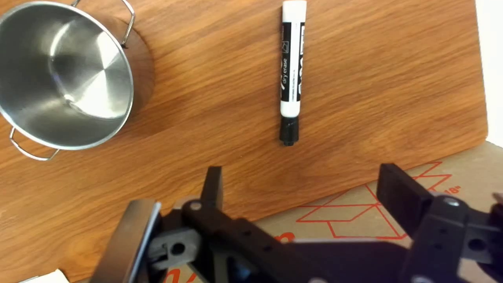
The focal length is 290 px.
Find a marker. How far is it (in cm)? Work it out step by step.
Position in the image: (290, 130)
Edges: (281, 72), (301, 73)
Span in pixels = √((301 − 281)² + (73 − 72)²) = 20 px
Actual span ≈ 1.8 cm
Distance = focal length × actual span ÷ span in pixels = 290 × 1.8 ÷ 20 = 26.1 cm
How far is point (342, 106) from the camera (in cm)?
27.5
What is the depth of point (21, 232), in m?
0.32
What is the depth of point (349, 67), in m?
0.26
